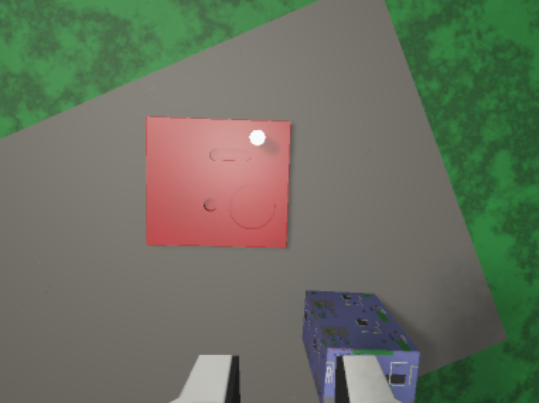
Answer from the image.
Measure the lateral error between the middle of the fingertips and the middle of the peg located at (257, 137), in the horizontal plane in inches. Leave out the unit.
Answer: 2.2
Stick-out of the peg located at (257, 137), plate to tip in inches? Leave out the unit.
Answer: 1.8
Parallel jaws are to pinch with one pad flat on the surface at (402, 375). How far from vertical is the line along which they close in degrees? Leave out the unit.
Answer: 0
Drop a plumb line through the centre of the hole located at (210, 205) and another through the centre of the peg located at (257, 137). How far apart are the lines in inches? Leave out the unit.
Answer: 2.8
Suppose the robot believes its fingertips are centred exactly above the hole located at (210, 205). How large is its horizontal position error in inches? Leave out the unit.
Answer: 1.6
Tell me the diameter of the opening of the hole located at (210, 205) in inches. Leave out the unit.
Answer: 0.5
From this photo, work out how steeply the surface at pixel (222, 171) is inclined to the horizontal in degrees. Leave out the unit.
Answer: 0
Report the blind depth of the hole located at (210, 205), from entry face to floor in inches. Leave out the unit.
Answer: 0.4
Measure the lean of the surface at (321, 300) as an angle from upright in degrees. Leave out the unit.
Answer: 0
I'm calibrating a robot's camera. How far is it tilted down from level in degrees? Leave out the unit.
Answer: 83
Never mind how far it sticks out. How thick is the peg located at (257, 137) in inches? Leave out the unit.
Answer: 0.5
